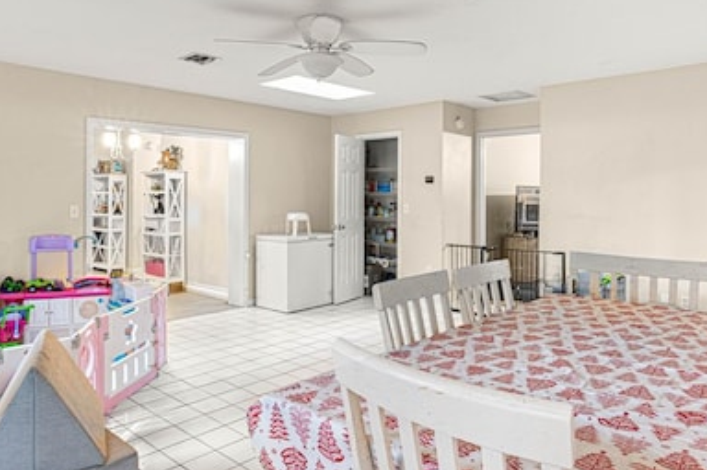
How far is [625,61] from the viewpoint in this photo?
422 centimetres

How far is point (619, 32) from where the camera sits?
343 centimetres

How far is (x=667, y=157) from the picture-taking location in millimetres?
4540

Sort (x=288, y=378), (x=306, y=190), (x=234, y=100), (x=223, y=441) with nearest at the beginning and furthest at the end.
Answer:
(x=223, y=441) < (x=288, y=378) < (x=234, y=100) < (x=306, y=190)

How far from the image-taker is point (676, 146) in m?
4.49

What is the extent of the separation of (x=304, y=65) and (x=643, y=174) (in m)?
3.25

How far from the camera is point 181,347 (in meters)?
4.64

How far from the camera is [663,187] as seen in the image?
4576 millimetres

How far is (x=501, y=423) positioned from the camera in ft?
2.92

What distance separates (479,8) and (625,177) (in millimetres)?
2591

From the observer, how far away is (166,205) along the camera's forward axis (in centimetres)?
712

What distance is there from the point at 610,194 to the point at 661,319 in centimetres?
248

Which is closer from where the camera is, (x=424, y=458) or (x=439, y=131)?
(x=424, y=458)

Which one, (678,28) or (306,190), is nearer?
(678,28)

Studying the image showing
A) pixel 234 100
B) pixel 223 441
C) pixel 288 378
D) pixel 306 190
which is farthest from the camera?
pixel 306 190

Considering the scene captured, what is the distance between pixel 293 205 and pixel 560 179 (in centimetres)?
314

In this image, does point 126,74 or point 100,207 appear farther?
point 100,207

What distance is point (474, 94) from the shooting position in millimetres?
5575

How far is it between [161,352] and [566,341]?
2956 millimetres

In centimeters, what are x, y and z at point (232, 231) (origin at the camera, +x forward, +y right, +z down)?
(620, -147, -6)

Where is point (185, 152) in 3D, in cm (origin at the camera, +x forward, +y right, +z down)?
(704, -237, -117)

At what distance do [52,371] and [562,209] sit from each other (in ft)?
15.5

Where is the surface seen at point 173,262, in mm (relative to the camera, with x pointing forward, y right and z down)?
(7148, -2520, 364)
